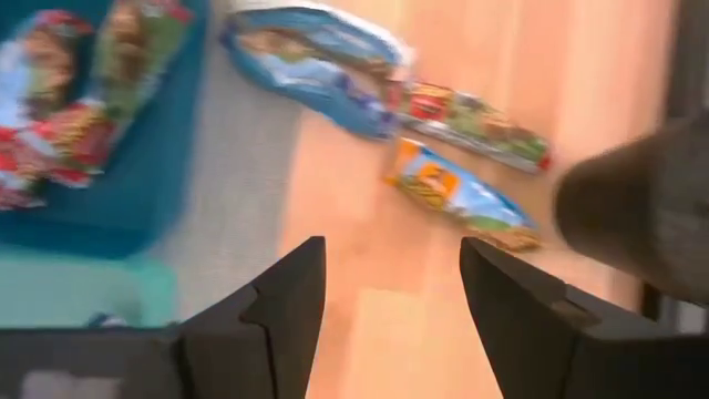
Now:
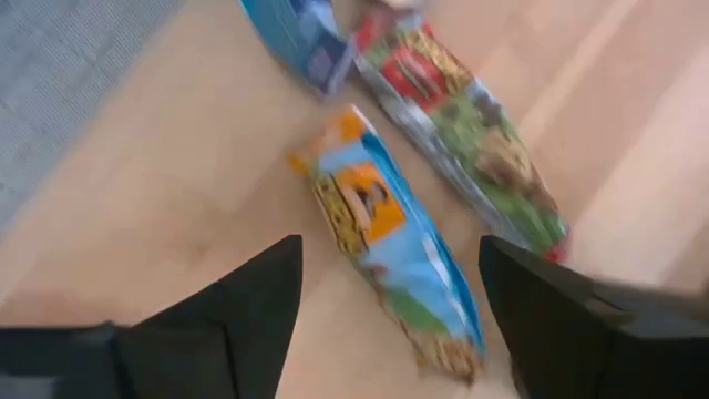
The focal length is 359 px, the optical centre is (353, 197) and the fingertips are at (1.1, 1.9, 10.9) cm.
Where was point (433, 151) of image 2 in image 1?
[452, 138]
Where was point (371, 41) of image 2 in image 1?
[397, 102]
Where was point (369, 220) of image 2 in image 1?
[442, 187]
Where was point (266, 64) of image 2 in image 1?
[350, 139]
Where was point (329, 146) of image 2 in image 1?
[404, 163]
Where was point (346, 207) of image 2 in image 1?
[427, 187]
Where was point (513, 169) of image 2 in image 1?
[500, 126]
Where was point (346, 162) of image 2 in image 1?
[417, 166]
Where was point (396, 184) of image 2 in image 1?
[445, 164]
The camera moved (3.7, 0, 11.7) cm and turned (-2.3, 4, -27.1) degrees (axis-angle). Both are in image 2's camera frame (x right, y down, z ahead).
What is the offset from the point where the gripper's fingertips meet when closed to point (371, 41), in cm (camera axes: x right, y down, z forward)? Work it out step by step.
In image 1: (397, 102)
Lens distortion: small
Corrected for the turn = (397, 102) rotated by (2.3, -4, 27.1) degrees = (415, 113)
Shift in y = 113 − 41 = 72 px
Pixels from centre = 113 − 197 = -84 px
Depth = (focal length × move down − pixels from centre × move ahead) ÷ shift = (359 × 0 − (-84) × 11.7) ÷ 72 = (0 − (-982.8)) ÷ 72 = 982.8 ÷ 72 = 13.6 cm
Right of the camera = (x − centre x) × depth ÷ focal length = (371 − 353) × 13.6 ÷ 359 = 0.7 cm
Down from the camera = (y − centre y) × depth ÷ focal length = (41 − 197) × 13.6 ÷ 359 = -5.9 cm
Offset = (right, down, depth) − fingertips = (0.7, -5.9, 13.6) − (1.1, 1.9, 10.9) = (-0.4, -7.8, 2.7) cm
Would closing now pinch that exact spot? no
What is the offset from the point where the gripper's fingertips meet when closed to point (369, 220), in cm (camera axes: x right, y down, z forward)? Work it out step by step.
In image 1: (442, 187)
Lens distortion: small
Corrected for the turn = (442, 187) rotated by (2.3, -4, 27.1) degrees = (415, 209)
Shift in x = 415 − 369 = 46 px
Pixels from centre = 415 − 353 = 62 px
Depth = (focal length × move right − pixels from centre × move ahead) ÷ shift = (359 × 3.7 − 62 × 11.7) ÷ 46 = (1328.3 − 725.4) ÷ 46 = 602.9 ÷ 46 = 13.1 cm
Right of the camera = (x − centre x) × depth ÷ focal length = (369 − 353) × 13.1 ÷ 359 = 0.6 cm
Down from the camera = (y − centre y) × depth ÷ focal length = (220 − 197) × 13.1 ÷ 359 = 0.8 cm
Offset = (right, down, depth) − fingertips = (0.6, 0.8, 13.1) − (1.1, 1.9, 10.9) = (-0.5, -1.1, 2.2) cm
Would closing now pinch that exact spot? no
